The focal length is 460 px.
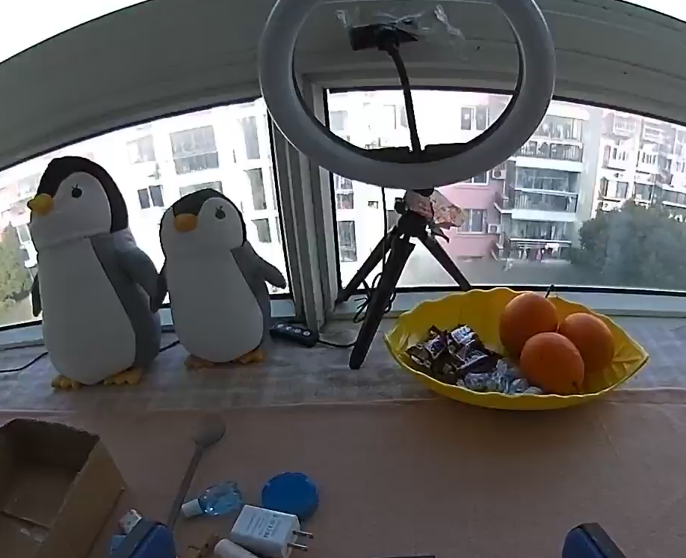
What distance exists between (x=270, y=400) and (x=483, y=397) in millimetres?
231

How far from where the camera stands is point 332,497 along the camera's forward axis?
366 mm

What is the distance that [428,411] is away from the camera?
1.506 feet

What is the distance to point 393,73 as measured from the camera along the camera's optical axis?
0.489 m

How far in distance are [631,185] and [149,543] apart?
2.287ft

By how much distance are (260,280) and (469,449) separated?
12.14 inches

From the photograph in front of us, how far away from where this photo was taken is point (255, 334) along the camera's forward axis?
560 millimetres

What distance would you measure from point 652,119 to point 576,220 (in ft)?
0.655

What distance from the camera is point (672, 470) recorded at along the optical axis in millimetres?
344

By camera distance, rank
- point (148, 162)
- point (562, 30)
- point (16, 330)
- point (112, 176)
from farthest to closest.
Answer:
point (16, 330) > point (148, 162) > point (112, 176) > point (562, 30)

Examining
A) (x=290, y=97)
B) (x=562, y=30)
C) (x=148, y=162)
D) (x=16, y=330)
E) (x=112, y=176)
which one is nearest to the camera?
(x=290, y=97)

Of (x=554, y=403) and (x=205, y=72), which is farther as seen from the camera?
(x=205, y=72)

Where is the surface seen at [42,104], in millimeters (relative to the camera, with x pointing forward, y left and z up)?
(477, 380, 251)

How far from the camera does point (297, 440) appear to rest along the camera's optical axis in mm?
434

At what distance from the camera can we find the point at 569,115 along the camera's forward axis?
1.767 feet

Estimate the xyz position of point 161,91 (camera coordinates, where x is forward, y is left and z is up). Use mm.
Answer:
(490, 211, 233)

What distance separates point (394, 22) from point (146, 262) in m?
0.397

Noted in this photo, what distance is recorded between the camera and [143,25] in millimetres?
448

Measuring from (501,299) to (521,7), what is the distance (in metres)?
0.372

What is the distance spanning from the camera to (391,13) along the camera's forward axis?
423mm

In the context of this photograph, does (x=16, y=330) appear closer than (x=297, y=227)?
No

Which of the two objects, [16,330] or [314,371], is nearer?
[314,371]

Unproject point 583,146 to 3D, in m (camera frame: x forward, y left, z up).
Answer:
(0.554, -0.316, 0.198)
